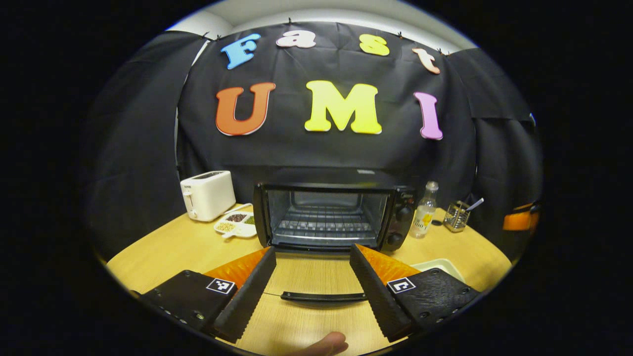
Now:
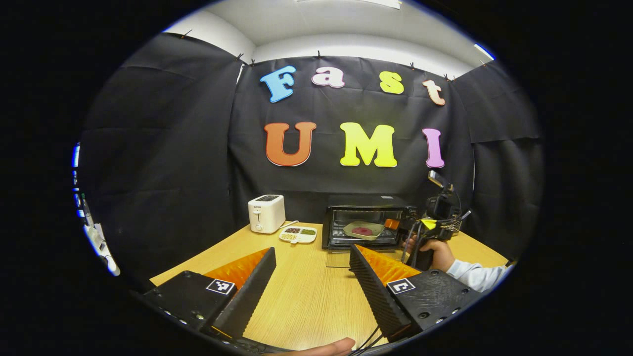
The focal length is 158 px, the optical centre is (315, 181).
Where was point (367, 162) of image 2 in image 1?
[341, 126]
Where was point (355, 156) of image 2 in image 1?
[324, 119]
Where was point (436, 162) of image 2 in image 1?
[433, 133]
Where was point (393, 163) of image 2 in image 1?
[377, 129]
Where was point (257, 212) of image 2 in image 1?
[188, 193]
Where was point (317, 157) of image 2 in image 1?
[276, 122]
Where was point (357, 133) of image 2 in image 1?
[329, 92]
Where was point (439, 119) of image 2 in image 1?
[434, 86]
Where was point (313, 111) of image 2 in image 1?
[274, 71]
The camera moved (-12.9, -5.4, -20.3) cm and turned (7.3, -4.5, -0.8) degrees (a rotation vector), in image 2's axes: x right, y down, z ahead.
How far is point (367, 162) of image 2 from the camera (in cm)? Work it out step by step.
In image 1: (341, 126)
Lens distortion: too large to triangulate
Depth by eye: about 84.6 cm
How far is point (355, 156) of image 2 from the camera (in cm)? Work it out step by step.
In image 1: (324, 119)
Lens distortion: too large to triangulate
Depth by eye: about 84.9 cm
